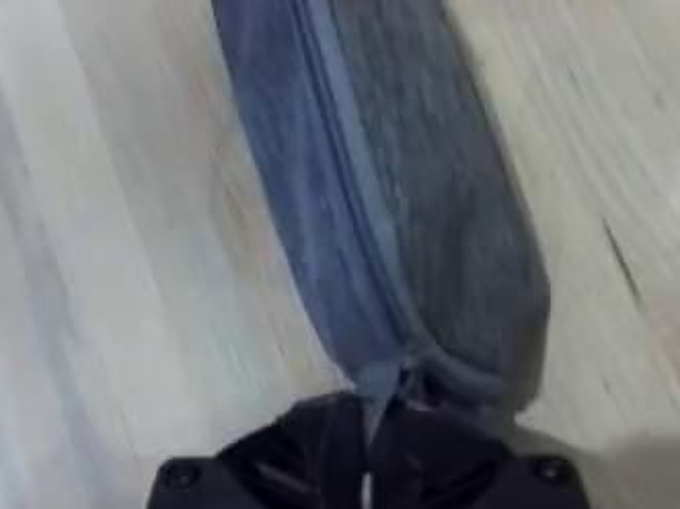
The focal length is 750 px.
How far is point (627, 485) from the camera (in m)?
0.263
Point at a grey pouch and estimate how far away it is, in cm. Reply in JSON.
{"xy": [391, 198], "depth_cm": 21.1}
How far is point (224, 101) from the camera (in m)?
0.326
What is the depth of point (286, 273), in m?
0.312
